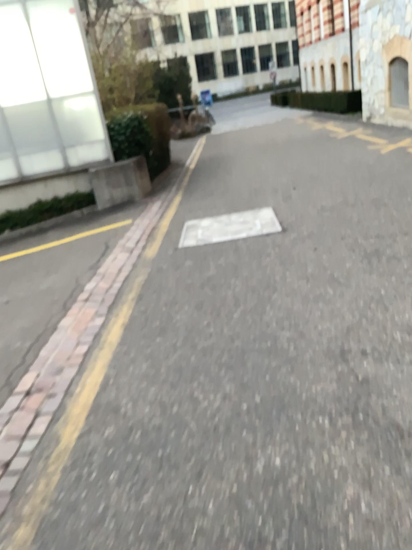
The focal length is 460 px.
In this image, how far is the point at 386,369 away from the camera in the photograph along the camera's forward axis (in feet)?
7.42

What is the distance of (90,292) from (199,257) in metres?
1.06

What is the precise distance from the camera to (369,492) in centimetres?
162

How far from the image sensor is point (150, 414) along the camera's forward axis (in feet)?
7.52

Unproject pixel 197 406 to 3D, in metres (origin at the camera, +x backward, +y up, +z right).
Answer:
(-2.29, -0.68, -0.04)

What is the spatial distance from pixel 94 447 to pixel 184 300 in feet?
5.17

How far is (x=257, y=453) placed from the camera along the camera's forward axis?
191cm

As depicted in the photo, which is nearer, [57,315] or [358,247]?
[57,315]

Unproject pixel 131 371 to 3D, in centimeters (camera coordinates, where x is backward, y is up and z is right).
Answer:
(-272, -60, -43)

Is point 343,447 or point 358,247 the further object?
point 358,247

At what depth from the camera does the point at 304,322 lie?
288 centimetres

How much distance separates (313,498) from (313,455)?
0.72 feet

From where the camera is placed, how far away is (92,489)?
1.89 metres

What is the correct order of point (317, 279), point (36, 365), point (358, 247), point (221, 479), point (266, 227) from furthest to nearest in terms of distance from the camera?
1. point (266, 227)
2. point (358, 247)
3. point (317, 279)
4. point (36, 365)
5. point (221, 479)

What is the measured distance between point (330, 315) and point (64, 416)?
65.3 inches

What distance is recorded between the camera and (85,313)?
143 inches

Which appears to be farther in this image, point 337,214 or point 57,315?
point 337,214

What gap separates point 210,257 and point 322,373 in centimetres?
218

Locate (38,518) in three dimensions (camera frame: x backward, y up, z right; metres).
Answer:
(-1.80, -0.96, -0.65)

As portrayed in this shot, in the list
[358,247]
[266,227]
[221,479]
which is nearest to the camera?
[221,479]

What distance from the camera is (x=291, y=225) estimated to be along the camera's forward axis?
188 inches

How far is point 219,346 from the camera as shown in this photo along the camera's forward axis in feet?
9.23

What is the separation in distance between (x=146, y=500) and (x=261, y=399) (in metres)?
0.72
